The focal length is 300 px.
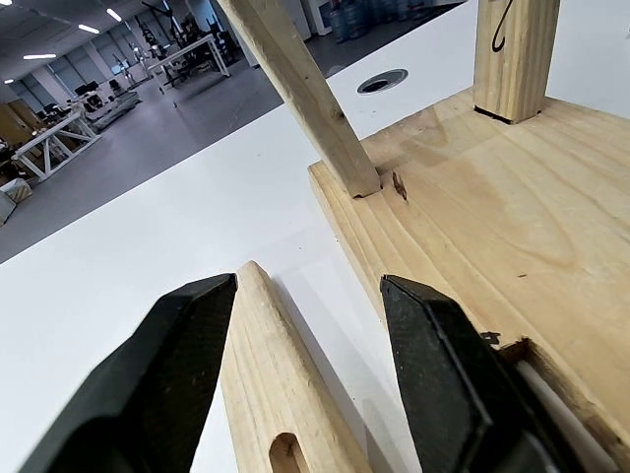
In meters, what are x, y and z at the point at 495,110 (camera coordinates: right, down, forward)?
(0.100, -0.081, 0.166)

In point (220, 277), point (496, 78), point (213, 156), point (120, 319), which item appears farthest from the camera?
point (213, 156)

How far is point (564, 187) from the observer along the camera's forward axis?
0.388 ft

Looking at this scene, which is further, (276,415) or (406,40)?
(406,40)

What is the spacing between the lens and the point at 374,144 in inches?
7.76

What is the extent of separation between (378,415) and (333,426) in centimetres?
2.5

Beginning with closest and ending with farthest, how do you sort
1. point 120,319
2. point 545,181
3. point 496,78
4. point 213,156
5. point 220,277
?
point 220,277
point 545,181
point 496,78
point 120,319
point 213,156

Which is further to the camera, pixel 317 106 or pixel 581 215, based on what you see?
pixel 317 106

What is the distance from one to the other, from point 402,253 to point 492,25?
4.99 inches

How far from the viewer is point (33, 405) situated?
185mm

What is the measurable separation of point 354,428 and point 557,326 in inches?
2.90

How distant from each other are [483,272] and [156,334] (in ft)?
0.34

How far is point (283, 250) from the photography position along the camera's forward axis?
0.20 meters

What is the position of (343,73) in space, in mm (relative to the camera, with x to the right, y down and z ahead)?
(41, -266, 431)

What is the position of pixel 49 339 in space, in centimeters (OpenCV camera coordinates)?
(-20.6, 6.3, 23.1)

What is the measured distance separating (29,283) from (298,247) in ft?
1.09

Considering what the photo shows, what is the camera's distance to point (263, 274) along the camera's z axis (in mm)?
162

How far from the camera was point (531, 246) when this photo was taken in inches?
4.15

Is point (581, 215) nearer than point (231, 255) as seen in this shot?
Yes

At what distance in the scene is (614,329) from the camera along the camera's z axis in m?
0.08

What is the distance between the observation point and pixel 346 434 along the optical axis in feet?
0.31

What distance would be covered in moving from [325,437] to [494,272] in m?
0.08

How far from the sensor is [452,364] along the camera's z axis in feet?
0.18
